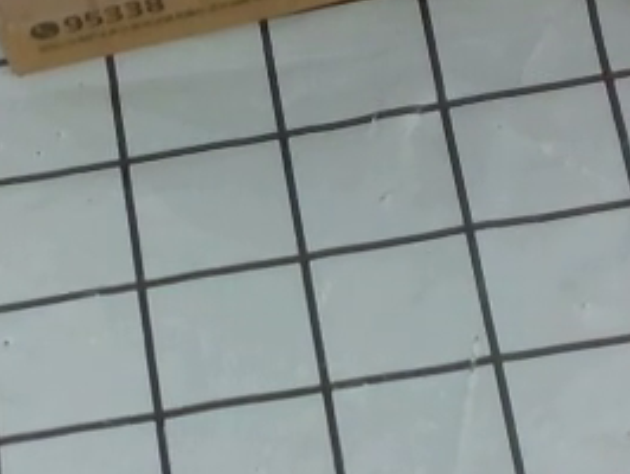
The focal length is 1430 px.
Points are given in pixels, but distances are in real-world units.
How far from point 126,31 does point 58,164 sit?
45mm

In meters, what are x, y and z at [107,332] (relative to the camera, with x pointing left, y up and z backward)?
(0.061, -0.028, -0.416)

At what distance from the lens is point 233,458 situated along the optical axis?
0.40 meters

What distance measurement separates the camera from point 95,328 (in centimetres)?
41.7

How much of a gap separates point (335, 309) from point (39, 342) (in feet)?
0.29

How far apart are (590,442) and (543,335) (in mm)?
33

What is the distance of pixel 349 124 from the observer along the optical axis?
43.8 cm

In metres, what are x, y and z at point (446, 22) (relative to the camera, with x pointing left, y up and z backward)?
(-0.040, 0.065, -0.449)

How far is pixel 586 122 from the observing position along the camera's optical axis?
0.43 metres

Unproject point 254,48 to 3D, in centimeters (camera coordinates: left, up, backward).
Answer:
(1.9, 5.8, -44.8)

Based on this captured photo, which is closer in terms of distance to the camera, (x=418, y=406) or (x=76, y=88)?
(x=418, y=406)

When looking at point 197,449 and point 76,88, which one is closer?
point 197,449

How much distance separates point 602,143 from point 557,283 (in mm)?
46

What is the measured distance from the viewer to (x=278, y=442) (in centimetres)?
40.2

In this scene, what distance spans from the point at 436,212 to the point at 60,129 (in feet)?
0.39

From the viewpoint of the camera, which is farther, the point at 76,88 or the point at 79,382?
the point at 76,88

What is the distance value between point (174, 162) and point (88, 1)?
0.06m

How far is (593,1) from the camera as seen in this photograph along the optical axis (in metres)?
0.45

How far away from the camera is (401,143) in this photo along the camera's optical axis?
43.5 centimetres

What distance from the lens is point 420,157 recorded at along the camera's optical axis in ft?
1.42

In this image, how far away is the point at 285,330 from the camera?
414mm
